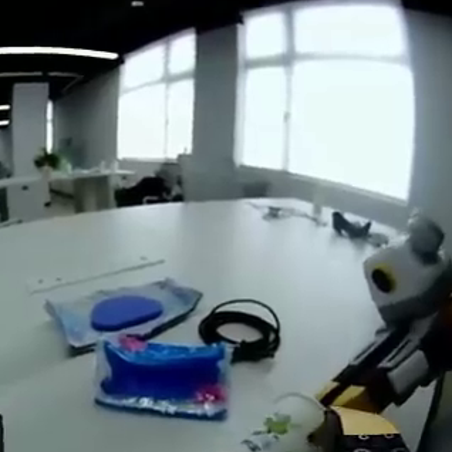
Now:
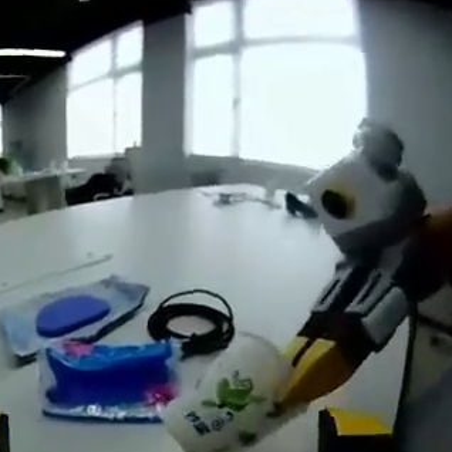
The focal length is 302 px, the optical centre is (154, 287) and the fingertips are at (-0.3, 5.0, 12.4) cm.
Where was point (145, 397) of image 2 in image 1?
[195, 395]
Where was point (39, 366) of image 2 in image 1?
[96, 356]
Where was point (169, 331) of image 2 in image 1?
[220, 336]
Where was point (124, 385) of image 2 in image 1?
[176, 383]
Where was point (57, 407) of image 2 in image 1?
[111, 397]
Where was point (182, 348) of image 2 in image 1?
[233, 353]
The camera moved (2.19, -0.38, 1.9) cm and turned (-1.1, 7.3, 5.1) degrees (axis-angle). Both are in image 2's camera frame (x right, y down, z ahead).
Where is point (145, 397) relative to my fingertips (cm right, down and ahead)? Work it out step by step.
Match in image 1: (195, 395)
Lens distortion: too large to triangulate
Depth by eye ≈ 27.3 cm
Right of the camera ≈ -0.8 cm
Down from the camera ≈ 10.4 cm
From the fingertips = (right, down, depth) − fingertips = (-0.8, 10.4, 27.3) − (-0.3, 5.0, 12.4) = (-0.5, 5.4, 14.9) cm
Is that point where the fingertips would close? no
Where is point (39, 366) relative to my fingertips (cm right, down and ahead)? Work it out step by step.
Match in image 1: (96, 356)
Lens distortion: too large to triangulate
Depth by eye ≈ 27.3 cm
Right of the camera ≈ -11.2 cm
Down from the camera ≈ 7.6 cm
From the fingertips = (right, down, depth) − fingertips = (-11.2, 7.6, 27.3) − (-0.3, 5.0, 12.4) = (-10.9, 2.6, 14.9) cm
Is that point where the fingertips would close? no
